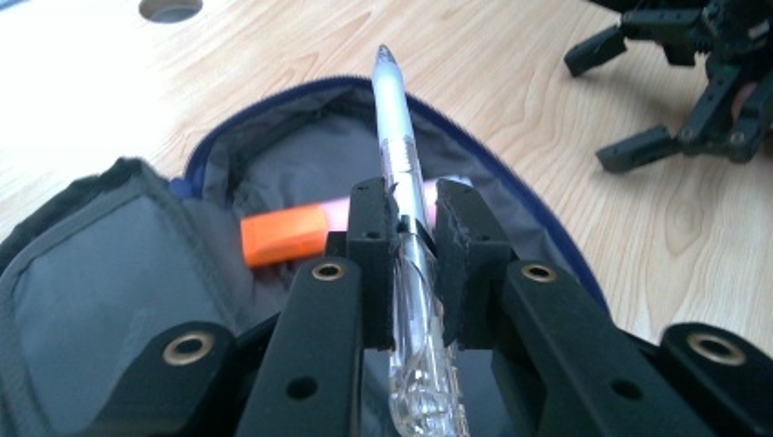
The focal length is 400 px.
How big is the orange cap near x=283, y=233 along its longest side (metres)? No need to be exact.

0.04 m

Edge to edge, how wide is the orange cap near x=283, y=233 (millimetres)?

23 mm

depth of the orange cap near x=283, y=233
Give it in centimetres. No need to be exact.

19 cm

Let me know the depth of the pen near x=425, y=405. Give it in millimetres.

86 mm

